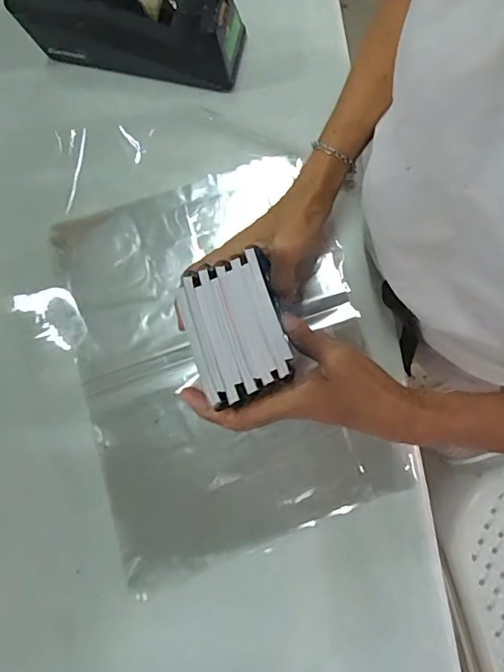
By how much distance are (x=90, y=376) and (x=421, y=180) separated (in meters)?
0.36

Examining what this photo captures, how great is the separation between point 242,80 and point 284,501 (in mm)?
409

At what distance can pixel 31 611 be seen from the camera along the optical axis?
1.690ft

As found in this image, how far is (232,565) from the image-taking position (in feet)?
1.62

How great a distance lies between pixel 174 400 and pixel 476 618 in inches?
21.03

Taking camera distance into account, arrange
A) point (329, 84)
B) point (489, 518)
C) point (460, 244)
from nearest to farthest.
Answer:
point (460, 244), point (329, 84), point (489, 518)

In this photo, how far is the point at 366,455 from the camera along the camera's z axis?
0.48 m

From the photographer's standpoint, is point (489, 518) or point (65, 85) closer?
point (65, 85)

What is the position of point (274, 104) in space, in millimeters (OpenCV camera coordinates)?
(23, -246, 483)

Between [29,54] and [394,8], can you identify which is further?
[29,54]

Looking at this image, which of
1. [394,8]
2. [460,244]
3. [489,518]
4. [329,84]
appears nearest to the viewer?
[460,244]

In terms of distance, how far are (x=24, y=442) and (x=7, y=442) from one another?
14 millimetres

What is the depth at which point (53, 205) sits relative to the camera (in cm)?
50.7

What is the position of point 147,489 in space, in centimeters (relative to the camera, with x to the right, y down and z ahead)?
(-8.7, 12.3, 50.6)

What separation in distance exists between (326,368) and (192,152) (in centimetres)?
26.7

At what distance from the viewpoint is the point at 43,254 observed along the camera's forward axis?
0.51 metres

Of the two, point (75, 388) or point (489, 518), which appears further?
point (489, 518)

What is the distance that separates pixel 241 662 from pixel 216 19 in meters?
0.55

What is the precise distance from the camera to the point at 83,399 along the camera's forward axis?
50.6 cm

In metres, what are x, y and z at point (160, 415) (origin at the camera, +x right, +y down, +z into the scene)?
(-0.080, 0.062, 0.507)

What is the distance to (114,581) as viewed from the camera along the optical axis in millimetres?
509

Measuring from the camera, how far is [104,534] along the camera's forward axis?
1.670ft

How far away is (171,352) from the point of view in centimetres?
49.8
